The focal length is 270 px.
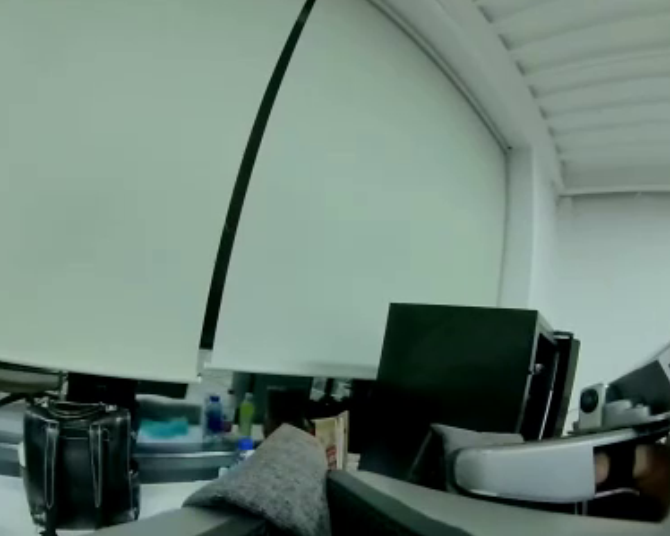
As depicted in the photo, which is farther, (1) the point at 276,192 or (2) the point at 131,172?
(1) the point at 276,192

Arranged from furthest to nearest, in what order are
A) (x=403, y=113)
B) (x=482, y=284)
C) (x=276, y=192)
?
(x=482, y=284) → (x=403, y=113) → (x=276, y=192)

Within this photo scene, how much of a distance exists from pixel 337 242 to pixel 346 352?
357 millimetres

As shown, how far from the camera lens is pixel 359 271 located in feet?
2.989

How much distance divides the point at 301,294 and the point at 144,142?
0.565 meters

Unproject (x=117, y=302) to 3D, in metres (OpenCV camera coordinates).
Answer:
(-0.475, 0.051, 0.493)

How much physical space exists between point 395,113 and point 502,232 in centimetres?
116.2

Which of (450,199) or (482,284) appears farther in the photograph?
(482,284)

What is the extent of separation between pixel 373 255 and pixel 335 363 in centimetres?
39.3

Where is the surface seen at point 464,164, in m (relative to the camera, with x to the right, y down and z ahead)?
(0.703, -0.594, 1.435)

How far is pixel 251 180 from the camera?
71.2 centimetres

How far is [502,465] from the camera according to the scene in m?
0.094

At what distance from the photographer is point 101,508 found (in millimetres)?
290

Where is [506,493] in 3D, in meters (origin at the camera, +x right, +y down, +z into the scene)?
(0.083, 0.100, 0.086)

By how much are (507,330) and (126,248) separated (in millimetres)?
791

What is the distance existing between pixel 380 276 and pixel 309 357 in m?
0.392

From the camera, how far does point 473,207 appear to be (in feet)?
4.806

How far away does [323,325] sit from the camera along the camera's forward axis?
81.1cm

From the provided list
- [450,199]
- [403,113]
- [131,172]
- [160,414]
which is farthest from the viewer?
[450,199]

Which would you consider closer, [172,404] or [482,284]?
[172,404]

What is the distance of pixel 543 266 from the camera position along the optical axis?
1782mm

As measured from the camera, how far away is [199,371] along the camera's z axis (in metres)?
0.583

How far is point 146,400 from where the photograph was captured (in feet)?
2.926
